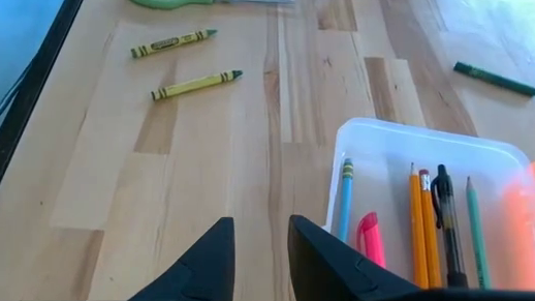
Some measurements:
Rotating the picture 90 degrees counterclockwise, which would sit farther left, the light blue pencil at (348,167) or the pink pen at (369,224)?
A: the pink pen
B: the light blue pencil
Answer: B
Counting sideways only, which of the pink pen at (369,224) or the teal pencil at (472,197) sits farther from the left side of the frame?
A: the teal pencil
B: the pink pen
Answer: A
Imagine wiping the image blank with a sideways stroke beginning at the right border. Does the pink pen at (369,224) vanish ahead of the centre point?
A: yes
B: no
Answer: A
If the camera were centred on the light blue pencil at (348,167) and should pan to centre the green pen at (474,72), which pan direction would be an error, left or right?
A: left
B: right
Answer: A
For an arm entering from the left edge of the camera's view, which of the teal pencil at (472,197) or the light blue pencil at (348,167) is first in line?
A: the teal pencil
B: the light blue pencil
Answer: B
